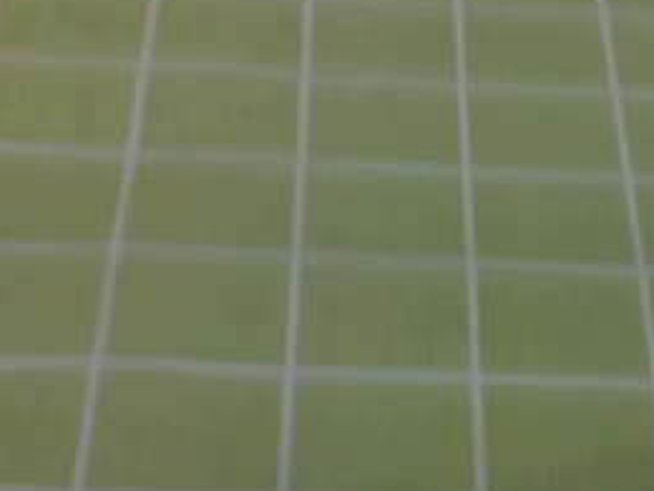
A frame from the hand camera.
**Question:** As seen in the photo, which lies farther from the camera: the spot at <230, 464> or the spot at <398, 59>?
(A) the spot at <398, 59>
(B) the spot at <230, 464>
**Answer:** (A)

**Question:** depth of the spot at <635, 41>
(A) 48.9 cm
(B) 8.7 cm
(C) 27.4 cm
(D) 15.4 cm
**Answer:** (A)

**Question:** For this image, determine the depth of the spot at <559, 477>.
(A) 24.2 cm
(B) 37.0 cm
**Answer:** (B)

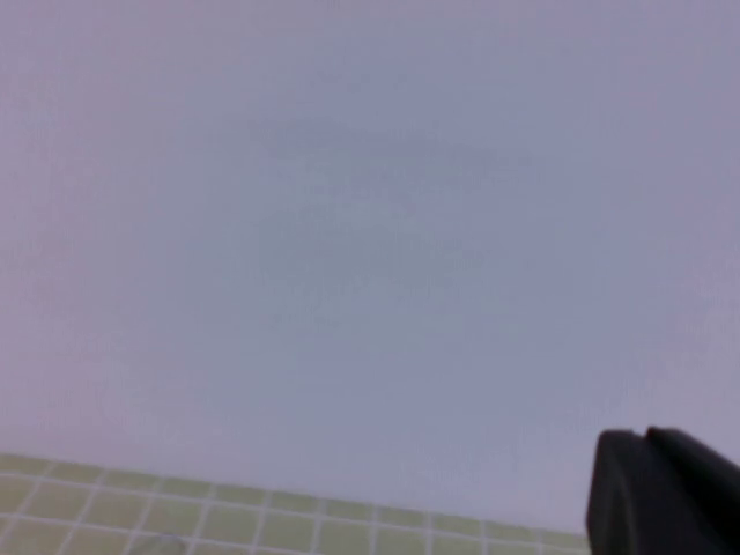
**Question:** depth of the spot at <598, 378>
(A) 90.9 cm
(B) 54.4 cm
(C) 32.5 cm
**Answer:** (B)

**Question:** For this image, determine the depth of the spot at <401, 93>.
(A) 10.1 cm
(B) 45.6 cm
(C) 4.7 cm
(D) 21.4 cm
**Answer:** (B)

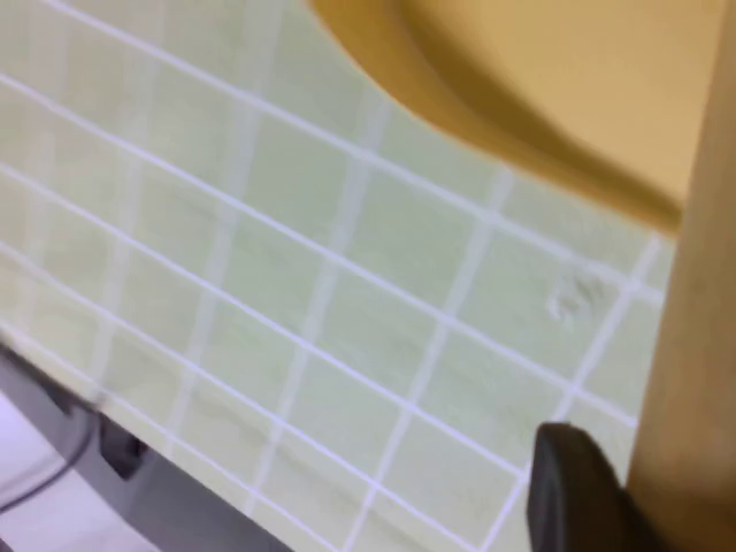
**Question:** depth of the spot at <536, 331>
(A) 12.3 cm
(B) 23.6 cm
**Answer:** (B)

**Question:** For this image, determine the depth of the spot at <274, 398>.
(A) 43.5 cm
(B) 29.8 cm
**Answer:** (B)

